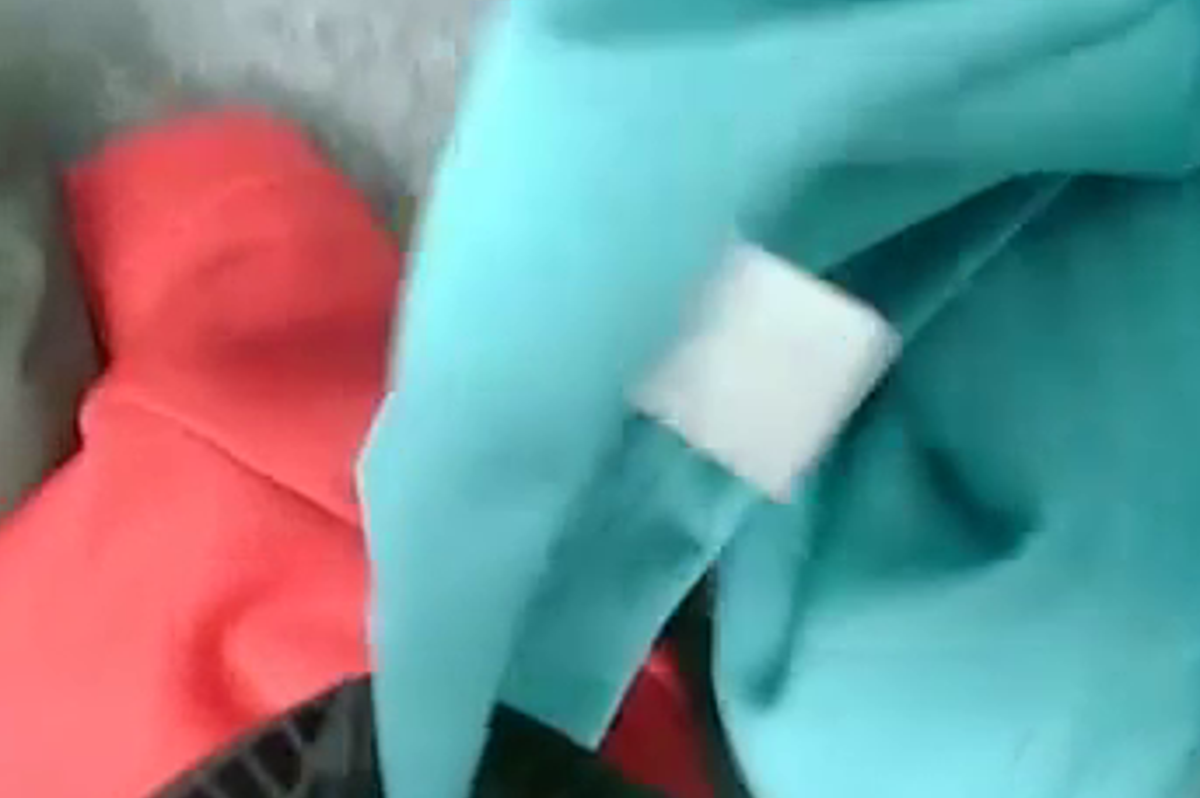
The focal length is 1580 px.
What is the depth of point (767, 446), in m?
0.10
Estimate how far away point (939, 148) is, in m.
0.12
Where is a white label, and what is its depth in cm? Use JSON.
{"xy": [778, 358], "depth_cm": 9.9}
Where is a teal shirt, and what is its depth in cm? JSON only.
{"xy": [1152, 61], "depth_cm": 12.7}
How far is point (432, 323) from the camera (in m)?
0.10
